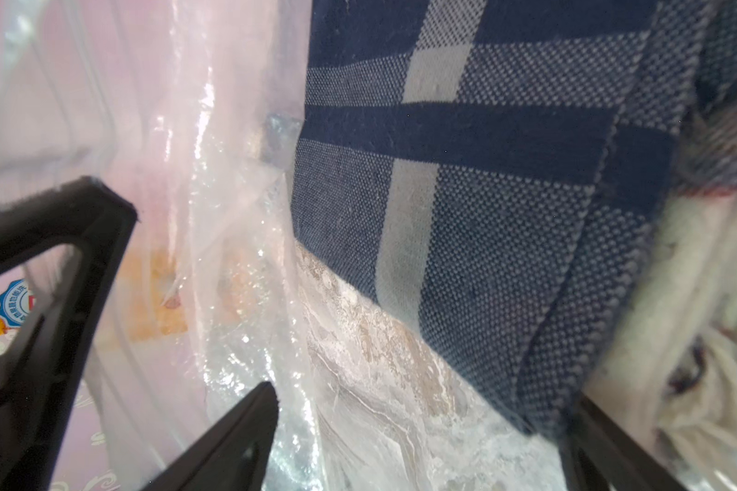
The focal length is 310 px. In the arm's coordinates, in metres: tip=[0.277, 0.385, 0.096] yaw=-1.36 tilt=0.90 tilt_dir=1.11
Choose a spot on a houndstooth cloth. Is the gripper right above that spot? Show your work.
Houndstooth cloth: pixel (501, 81)
Spot straight below the gripper: (462, 375)
Gap right in the picture ≈ 0.016 m
Gap up in the picture ≈ 0.098 m
Picture right, in the arm's axes = (cos(yaw), sin(yaw)) = (cos(-1.36), sin(-1.36)) = (0.209, -0.978)
Picture up, in the arm's axes = (-sin(yaw), cos(yaw)) = (0.978, 0.209)
Move = gap right * picture right + gap up * picture up = 0.016 * (0.209, -0.978) + 0.098 * (0.978, 0.209) = (0.099, 0.005) m
Target = tip + move = (0.277, 0.385) + (0.099, 0.005) = (0.376, 0.390) m
Distance to move = sqrt(0.099^2 + 0.005^2) = 0.099 m
Lined up (within 0.02 m)? 0.099 >= 0.02, so no
